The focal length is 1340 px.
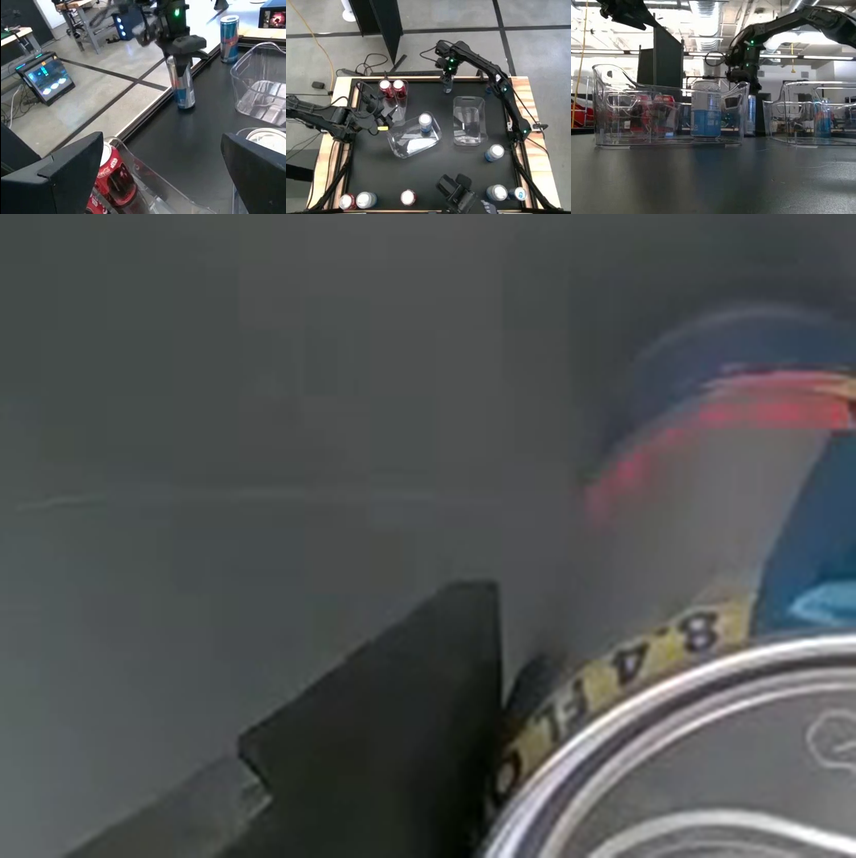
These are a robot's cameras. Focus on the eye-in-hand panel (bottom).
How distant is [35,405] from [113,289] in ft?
0.08

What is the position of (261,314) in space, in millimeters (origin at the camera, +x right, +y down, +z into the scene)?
(-27, -37, 229)

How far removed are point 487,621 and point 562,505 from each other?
0.417ft

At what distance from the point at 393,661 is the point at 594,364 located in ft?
0.45

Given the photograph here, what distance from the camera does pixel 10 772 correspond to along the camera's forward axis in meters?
0.26

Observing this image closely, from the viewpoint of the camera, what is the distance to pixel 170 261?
230 millimetres

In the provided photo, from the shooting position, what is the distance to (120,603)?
0.819 ft

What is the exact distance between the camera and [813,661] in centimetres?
6.9

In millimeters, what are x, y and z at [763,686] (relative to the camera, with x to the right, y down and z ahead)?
(18, 8, 70)

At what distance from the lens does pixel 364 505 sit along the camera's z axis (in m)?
0.23

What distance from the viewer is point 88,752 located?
25.9 centimetres

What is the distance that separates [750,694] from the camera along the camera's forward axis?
7.0cm

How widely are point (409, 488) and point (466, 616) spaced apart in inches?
5.27

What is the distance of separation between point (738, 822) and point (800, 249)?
154mm

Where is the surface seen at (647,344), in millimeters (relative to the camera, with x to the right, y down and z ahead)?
(36, -32, 215)

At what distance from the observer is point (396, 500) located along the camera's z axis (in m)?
0.23

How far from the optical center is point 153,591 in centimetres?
24.7
